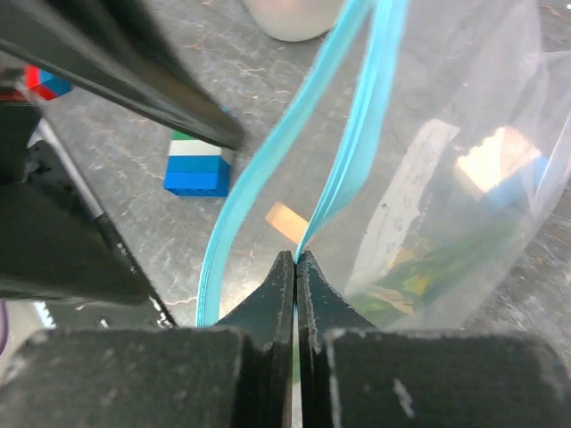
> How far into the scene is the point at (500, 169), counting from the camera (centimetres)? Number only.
35.7
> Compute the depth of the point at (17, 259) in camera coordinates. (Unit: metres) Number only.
0.137
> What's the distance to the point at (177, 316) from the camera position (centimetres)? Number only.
42.4
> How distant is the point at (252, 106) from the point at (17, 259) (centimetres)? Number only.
36.5
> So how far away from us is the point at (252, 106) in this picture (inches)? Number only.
18.4
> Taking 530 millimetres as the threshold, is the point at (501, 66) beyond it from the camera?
No.
